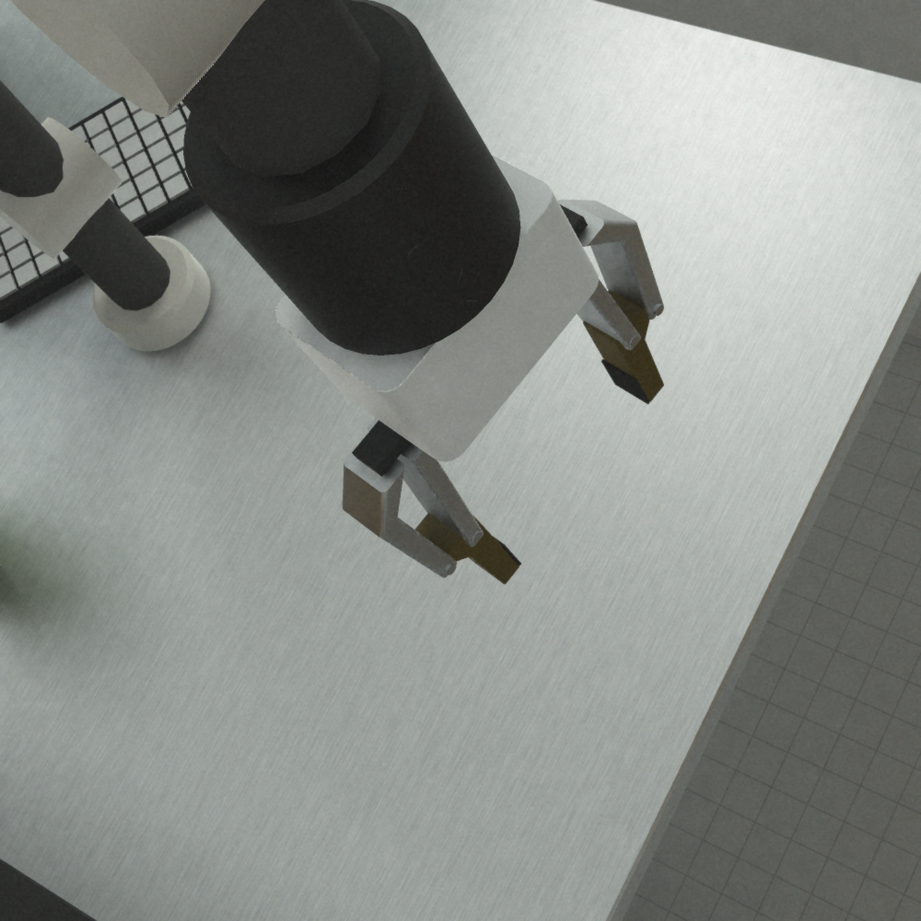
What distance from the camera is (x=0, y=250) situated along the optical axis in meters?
1.20

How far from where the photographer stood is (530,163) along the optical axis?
1.11 meters

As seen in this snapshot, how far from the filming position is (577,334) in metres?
1.04

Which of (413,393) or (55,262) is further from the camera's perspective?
(55,262)

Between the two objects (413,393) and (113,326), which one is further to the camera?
(113,326)

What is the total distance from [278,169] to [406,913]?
2.064 feet

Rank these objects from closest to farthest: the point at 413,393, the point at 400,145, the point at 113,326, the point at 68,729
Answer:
the point at 400,145
the point at 413,393
the point at 68,729
the point at 113,326

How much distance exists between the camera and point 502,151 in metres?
1.12

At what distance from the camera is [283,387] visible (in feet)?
3.59

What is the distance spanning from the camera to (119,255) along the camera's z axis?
1.06 meters

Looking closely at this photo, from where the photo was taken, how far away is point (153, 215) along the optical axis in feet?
3.84

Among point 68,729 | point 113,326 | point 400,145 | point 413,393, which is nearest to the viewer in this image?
point 400,145

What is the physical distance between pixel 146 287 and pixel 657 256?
0.36m

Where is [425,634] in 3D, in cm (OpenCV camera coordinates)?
(-2.2, 11.0, 98.9)

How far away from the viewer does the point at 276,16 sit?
1.172 ft

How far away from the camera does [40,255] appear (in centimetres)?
118.7

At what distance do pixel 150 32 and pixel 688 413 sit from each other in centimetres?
70.4

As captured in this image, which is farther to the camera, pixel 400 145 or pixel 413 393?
pixel 413 393

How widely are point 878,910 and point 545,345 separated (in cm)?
139.3

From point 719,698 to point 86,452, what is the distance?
0.49 meters

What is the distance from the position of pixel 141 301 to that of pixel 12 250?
156 mm

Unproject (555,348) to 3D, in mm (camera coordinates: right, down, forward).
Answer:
(64, -75, 1042)

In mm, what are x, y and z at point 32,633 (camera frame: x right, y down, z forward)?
(-296, 119, 1074)
